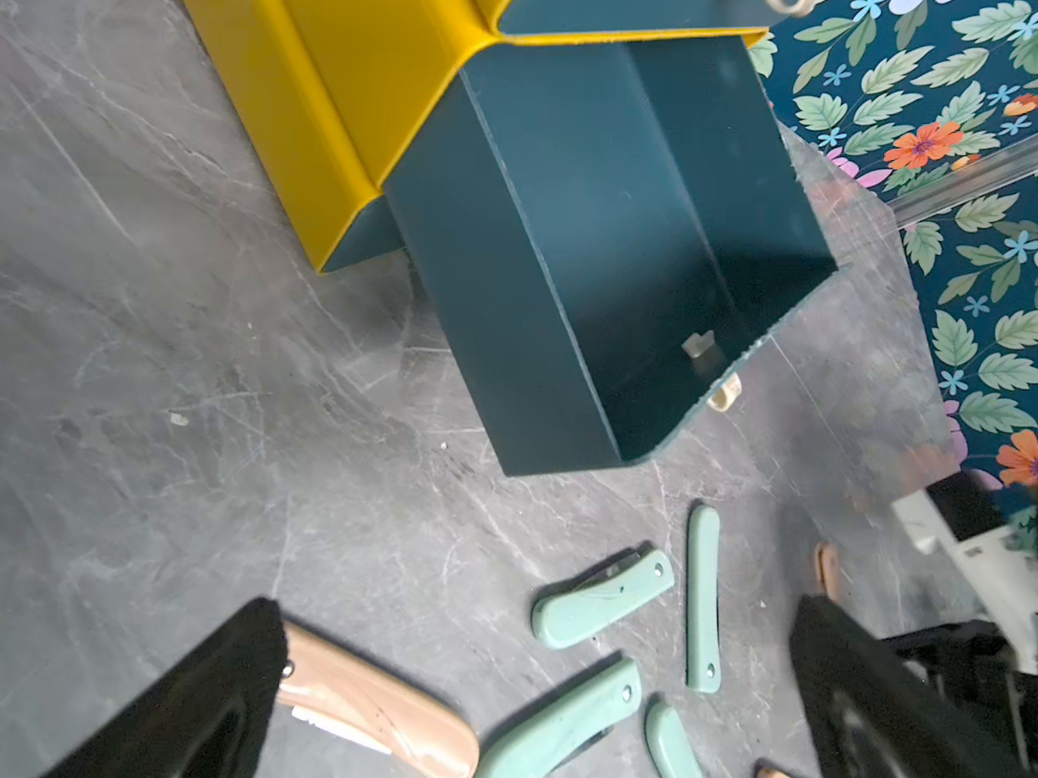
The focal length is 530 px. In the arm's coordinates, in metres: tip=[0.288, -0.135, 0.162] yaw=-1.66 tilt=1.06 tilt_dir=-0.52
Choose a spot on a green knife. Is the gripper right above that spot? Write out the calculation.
Green knife: pixel (603, 699)
Going straight down, the gripper lands at: (316, 607)
Gap right in the picture: about 0.140 m
Gap up in the picture: about -0.040 m
Picture right, in the arm's axes = (cos(yaw), sin(yaw)) = (cos(-1.66), sin(-1.66)) = (-0.089, -0.996)
Picture up, in the arm's axes = (-sin(yaw), cos(yaw)) = (0.996, -0.089)
Move = gap right * picture right + gap up * picture up = 0.140 * (-0.089, -0.996) + (-0.040) * (0.996, -0.089) = (-0.052, -0.136) m
Goal = tip + move = (0.288, -0.135) + (-0.052, -0.136) = (0.236, -0.271) m
Length of the move = sqrt((-0.052)^2 + (-0.136)^2) = 0.146 m
Lined up (within 0.02 m)? 0.146 >= 0.02, so no
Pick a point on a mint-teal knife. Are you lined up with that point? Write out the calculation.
Mint-teal knife: pixel (571, 614)
Going straight down, the gripper lands at: (316, 607)
Gap right in the picture: about 0.120 m
Gap up in the picture: about -0.004 m
Picture right, in the arm's axes = (cos(yaw), sin(yaw)) = (cos(-1.66), sin(-1.66)) = (-0.089, -0.996)
Picture up, in the arm's axes = (-sin(yaw), cos(yaw)) = (0.996, -0.089)
Move = gap right * picture right + gap up * picture up = 0.120 * (-0.089, -0.996) + (-0.004) * (0.996, -0.089) = (-0.015, -0.119) m
Goal = tip + move = (0.288, -0.135) + (-0.015, -0.119) = (0.273, -0.254) m
Length of the move = sqrt((-0.015)^2 + (-0.119)^2) = 0.120 m
Lined up (within 0.02 m)? 0.120 >= 0.02, so no
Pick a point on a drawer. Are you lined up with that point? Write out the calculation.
Drawer: pixel (608, 225)
Going straight down, the gripper lands at: (316, 607)
Gap right in the picture: about 0.085 m
Gap up in the picture: about 0.156 m
Picture right, in the arm's axes = (cos(yaw), sin(yaw)) = (cos(-1.66), sin(-1.66)) = (-0.089, -0.996)
Picture up, in the arm's axes = (-sin(yaw), cos(yaw)) = (0.996, -0.089)
Move = gap right * picture right + gap up * picture up = 0.085 * (-0.089, -0.996) + 0.156 * (0.996, -0.089) = (0.148, -0.099) m
Goal = tip + move = (0.288, -0.135) + (0.148, -0.099) = (0.436, -0.234) m
Length of the move = sqrt(0.148^2 + (-0.099)^2) = 0.178 m
Lined up (within 0.02 m)? 0.178 >= 0.02, so no
